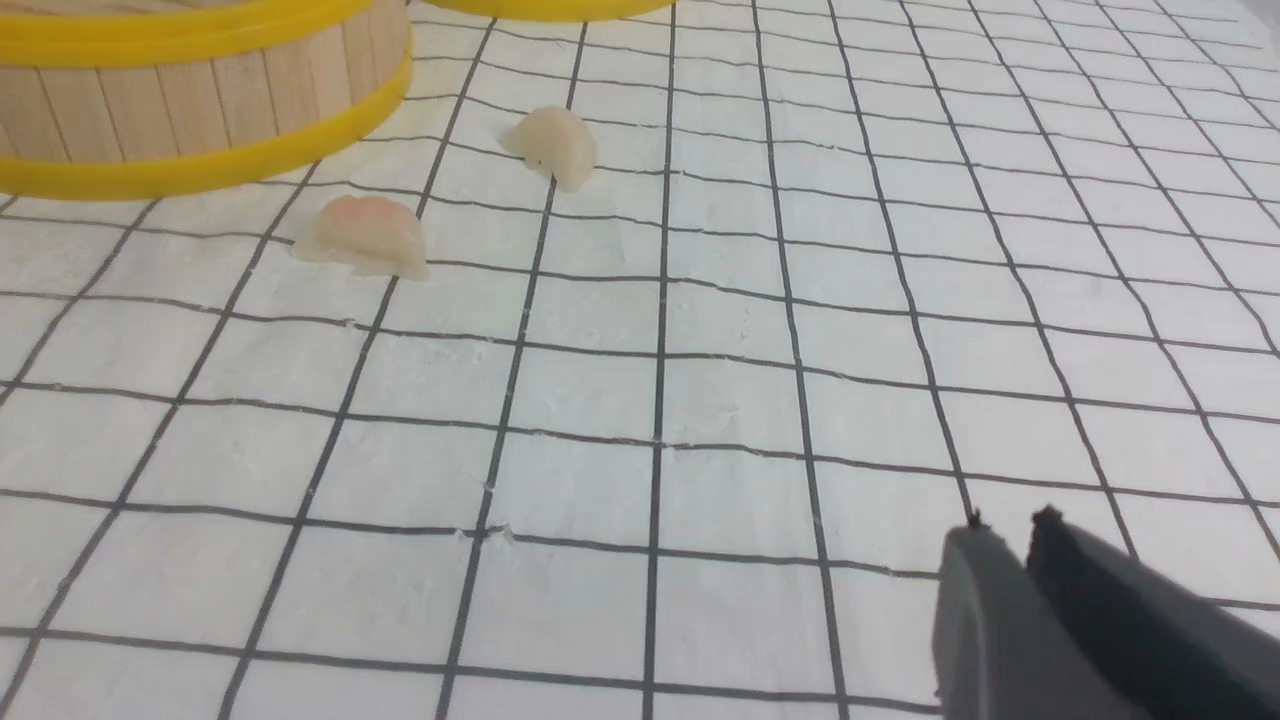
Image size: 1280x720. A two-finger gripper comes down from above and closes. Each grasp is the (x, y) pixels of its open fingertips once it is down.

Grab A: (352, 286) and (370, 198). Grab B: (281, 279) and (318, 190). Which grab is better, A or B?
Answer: A

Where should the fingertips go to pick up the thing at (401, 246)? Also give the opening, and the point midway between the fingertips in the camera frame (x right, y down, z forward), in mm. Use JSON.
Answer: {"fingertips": [[290, 271], [449, 216]], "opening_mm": 64, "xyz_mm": [-104, -49, 333]}

